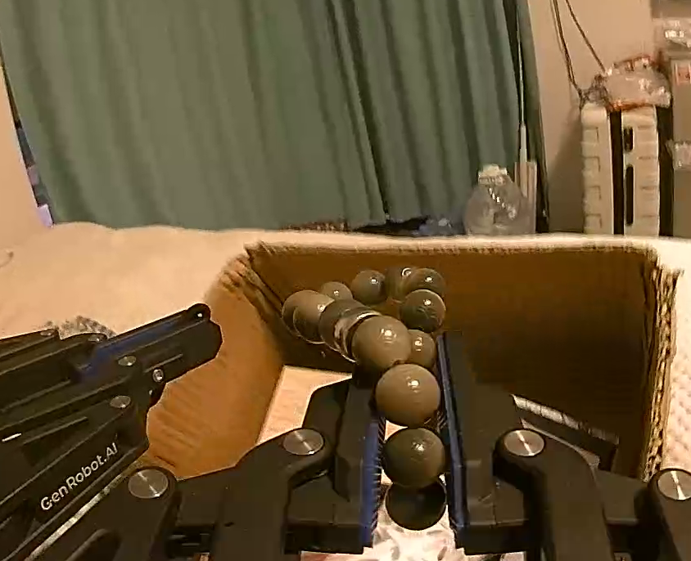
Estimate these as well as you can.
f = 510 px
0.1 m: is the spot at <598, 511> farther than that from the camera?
no
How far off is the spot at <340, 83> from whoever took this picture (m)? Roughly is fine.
The camera is 2.2 m from the spot at <340, 83>.
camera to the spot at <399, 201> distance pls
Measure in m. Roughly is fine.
Close to 2.4 m.
